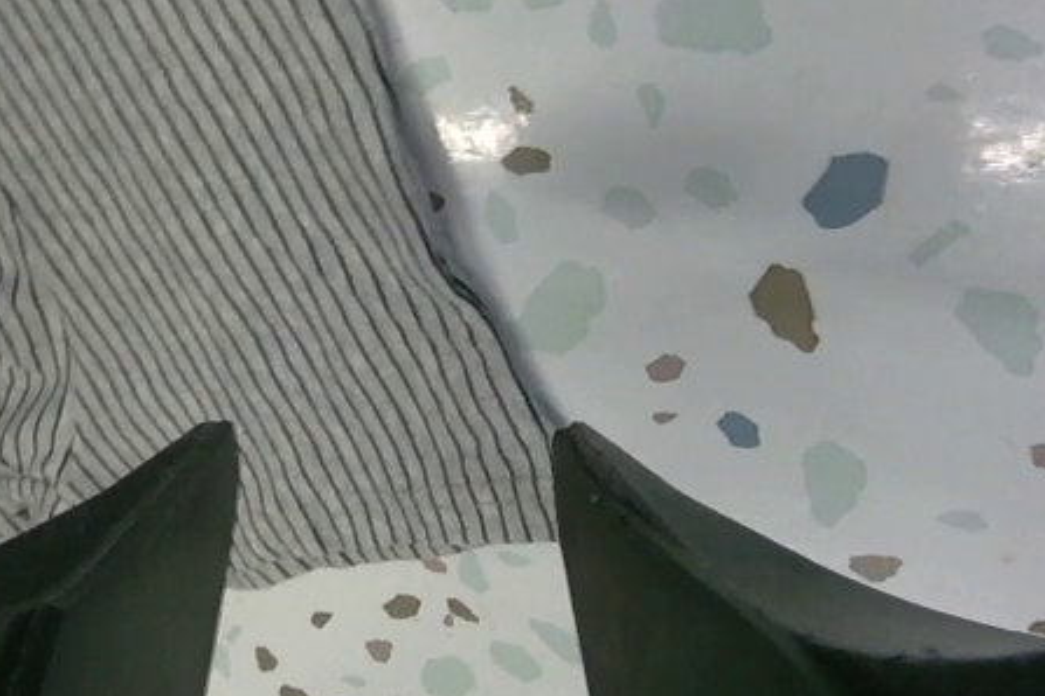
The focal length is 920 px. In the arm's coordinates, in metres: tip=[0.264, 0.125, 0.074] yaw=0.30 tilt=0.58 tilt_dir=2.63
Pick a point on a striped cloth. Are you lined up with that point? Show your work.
Striped cloth: pixel (31, 171)
Going straight down, the gripper lands at: (517, 284)
Error right in the picture ≈ -0.137 m
Error up in the picture ≈ 0.009 m
Picture right, in the arm's axes = (cos(yaw), sin(yaw)) = (cos(0.30), sin(0.30)) = (0.955, 0.296)
Picture up, in the arm's axes = (-sin(yaw), cos(yaw)) = (-0.296, 0.955)
Move = error right * picture right + error up * picture up = -0.137 * (0.955, 0.296) + 0.009 * (-0.296, 0.955) = (-0.133, -0.032) m
Goal = tip + move = (0.264, 0.125) + (-0.133, -0.032) = (0.131, 0.093) m
Distance to move = sqrt((-0.133)^2 + (-0.032)^2) = 0.137 m
Lined up (within 0.02 m)? 0.137 >= 0.02, so no
